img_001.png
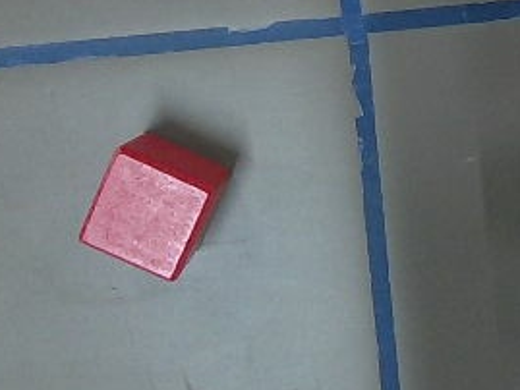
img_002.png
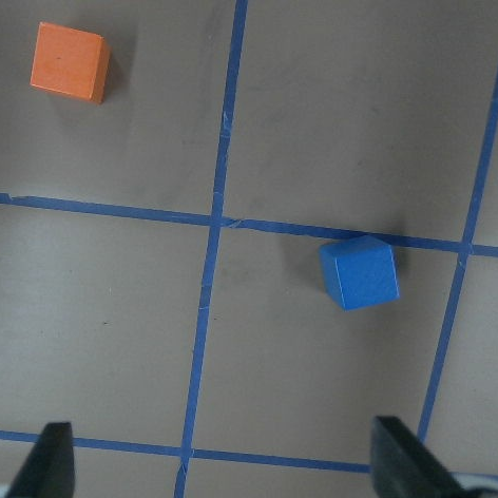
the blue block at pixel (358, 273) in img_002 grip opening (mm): 66
